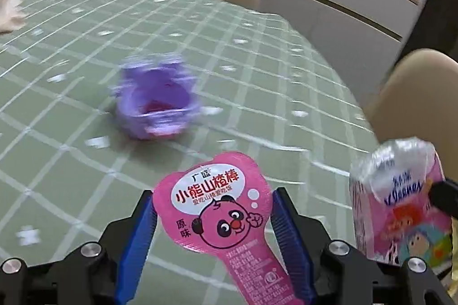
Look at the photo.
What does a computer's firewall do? A firewall filters network traffic to block unwanted connections.
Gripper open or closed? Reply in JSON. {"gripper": "open"}
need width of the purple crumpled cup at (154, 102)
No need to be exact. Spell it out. seven centimetres
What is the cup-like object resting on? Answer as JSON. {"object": "cup-like object", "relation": "on", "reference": "patterned tablecloth"}
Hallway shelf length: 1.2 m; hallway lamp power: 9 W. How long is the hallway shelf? 1.2 m long
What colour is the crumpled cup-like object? It is purple.
